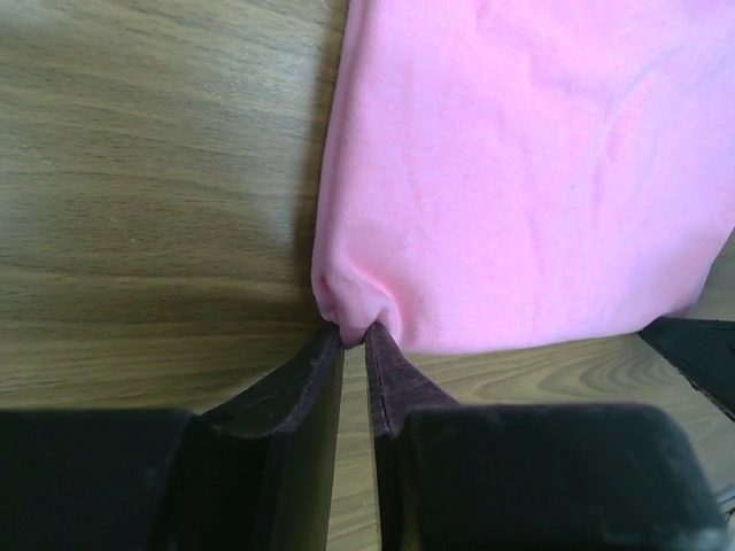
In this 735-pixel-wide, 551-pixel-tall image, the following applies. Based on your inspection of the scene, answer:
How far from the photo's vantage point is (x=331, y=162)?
4.88 inches

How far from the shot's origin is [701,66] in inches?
6.98

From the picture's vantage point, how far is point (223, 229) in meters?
0.120

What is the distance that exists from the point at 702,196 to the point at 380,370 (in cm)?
20.5

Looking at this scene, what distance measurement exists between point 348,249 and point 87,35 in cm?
7.7

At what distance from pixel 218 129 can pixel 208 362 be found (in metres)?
0.066

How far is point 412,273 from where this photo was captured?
14.4 centimetres

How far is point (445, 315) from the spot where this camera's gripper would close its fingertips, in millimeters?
33

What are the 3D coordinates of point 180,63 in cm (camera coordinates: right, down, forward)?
(-4.3, -4.9, 10.1)

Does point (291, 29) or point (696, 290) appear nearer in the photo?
point (291, 29)

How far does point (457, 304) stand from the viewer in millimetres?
159

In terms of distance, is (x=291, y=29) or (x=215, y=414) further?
(x=291, y=29)

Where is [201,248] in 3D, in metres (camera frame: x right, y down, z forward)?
(-0.045, -0.009, 0.119)

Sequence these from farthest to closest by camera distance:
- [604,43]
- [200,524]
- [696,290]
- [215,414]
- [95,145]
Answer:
[696,290], [604,43], [95,145], [215,414], [200,524]

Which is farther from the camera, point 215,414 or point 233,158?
point 233,158

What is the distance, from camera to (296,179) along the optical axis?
12.4 cm

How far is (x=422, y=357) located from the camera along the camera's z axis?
0.583ft

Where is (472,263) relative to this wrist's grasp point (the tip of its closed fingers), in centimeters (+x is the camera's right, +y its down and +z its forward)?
(4.1, -2.3, 0.7)

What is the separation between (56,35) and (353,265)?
85 mm

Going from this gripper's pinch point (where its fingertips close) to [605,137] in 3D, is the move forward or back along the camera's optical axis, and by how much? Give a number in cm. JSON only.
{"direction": "forward", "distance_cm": 1.9}

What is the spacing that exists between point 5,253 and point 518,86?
0.469ft

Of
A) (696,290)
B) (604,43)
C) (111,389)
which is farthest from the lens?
(696,290)

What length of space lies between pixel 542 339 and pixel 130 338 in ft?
0.513

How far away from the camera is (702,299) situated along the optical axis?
289 millimetres

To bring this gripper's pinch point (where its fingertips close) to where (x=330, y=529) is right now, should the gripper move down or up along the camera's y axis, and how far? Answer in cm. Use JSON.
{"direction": "down", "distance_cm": 9.0}

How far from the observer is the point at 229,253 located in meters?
0.123

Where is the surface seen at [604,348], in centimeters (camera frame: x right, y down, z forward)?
(13.2, 3.7, 25.1)
